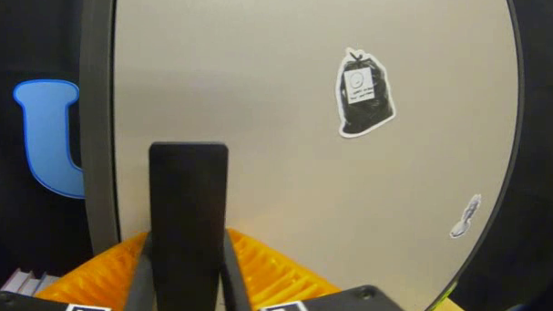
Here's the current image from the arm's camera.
- how far away is the shoe cabinet door at [291, 4] from the camera in this shot
Measure in meters. Number only.
= 0.137
- So how much further back is the black bag-shaped sticker at [363, 91] than the black upright handle at [188, 184], then? Measure in meters. Number only.
= 0.051
- Order the point at [417, 165] and the point at [222, 122] by distance to the camera: which is closest?
= point at [222, 122]
- Report the point-to-point distance between the shoe cabinet door at [291, 4] and the black upright handle at [188, 184]. Measure in meters. Number only.
= 0.114
- checking depth order, the point at [427, 138] or the point at [186, 208] nearer the camera?
= point at [186, 208]
- What's the camera's distance to the point at [287, 224]? Measure in meters. Number only.
= 0.169
- Assess if the point at [345, 68] is at a larger distance from the camera than the point at [394, 173]. (yes/no)
= no
- What's the spatial distance between the point at [427, 138] and the black bag-shaped sticker at [363, 91]? Measure in meters. Number only.
= 0.067
